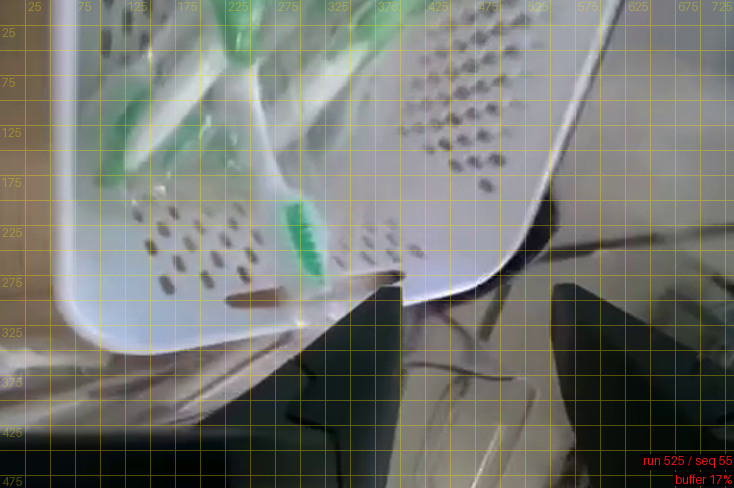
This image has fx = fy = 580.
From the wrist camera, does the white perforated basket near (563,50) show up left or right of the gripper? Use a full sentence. To bring the tool in line with the white perforated basket near (563,50), nudge it right.
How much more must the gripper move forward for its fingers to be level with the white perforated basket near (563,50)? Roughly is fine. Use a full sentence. Projected onto the approach axis, the distance from the fingertips to the white perforated basket near (563,50) comes to 10cm.
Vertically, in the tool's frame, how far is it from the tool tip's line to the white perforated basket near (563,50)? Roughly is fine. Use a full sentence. Relative to where the jaws point in the wrist view, the white perforated basket near (563,50) is 4cm up.
